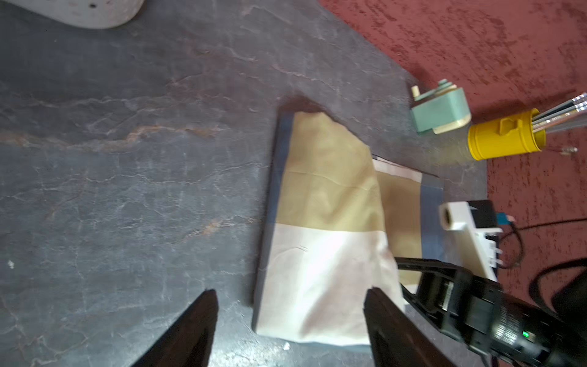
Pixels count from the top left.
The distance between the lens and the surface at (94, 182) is 18 cm.
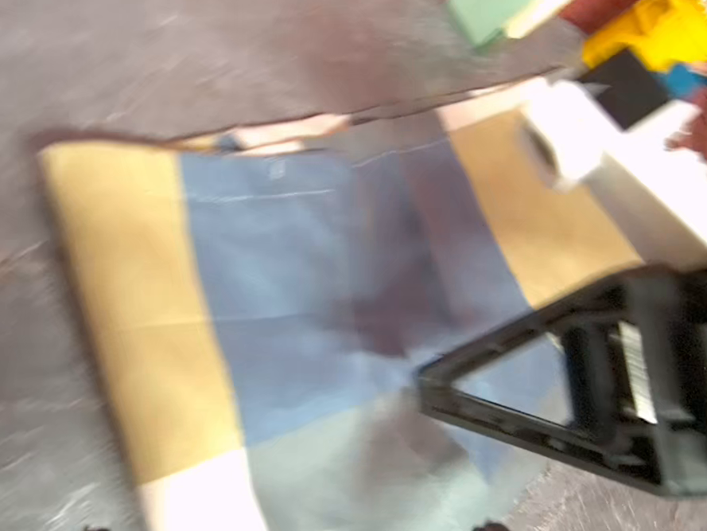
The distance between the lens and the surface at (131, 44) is 26 cm.
